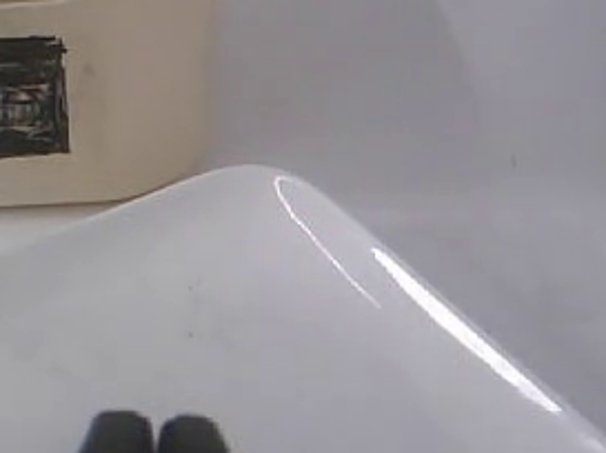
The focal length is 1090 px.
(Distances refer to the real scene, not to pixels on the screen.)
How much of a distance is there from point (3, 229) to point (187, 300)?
0.085m

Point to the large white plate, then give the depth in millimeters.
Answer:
(331, 443), 328 millimeters

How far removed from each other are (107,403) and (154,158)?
4.33 inches

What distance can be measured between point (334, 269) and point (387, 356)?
4.1 centimetres

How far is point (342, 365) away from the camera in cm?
35.2

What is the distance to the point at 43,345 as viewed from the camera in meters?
0.353

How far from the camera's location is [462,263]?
1.314ft

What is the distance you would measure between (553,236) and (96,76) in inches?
6.92

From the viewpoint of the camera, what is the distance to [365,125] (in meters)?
0.474

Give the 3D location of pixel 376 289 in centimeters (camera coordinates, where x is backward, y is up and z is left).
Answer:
(-37.1, -2.1, -2.4)

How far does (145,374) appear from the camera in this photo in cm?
34.6

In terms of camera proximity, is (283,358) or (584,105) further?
(584,105)

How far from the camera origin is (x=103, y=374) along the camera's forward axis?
1.131ft

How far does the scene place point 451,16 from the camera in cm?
55.8

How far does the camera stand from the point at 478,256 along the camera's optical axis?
15.92 inches

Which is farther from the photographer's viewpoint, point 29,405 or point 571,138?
point 571,138

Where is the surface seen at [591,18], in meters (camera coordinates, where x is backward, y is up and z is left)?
(-0.557, 0.101, -0.138)
